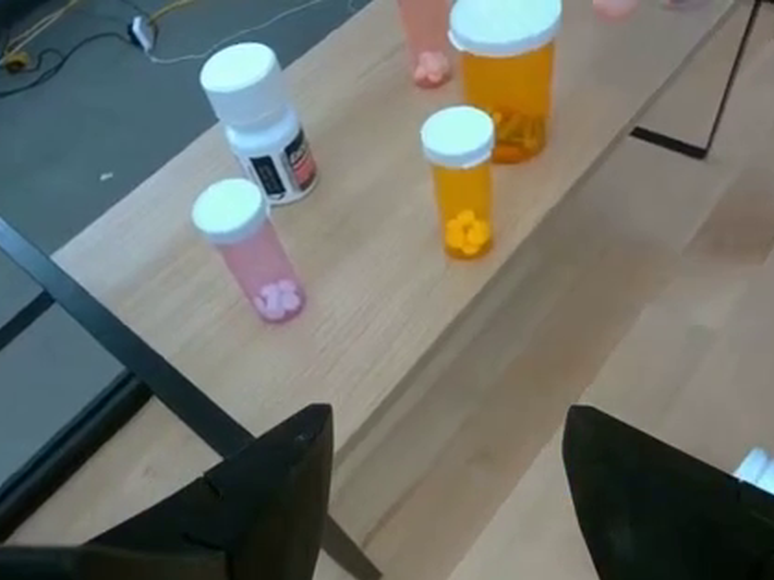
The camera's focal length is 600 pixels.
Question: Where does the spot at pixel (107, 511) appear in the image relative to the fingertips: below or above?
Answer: Below

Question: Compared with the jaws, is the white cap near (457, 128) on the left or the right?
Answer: Right

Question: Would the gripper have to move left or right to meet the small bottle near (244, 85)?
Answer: Left

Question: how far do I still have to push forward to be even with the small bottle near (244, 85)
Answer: 16.9 cm

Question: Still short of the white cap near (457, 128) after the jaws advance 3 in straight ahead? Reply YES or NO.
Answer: YES

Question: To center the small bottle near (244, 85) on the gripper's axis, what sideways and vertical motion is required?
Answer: 7.1 cm to the left, then 6.9 cm up

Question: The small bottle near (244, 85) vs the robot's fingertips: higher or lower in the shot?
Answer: Higher

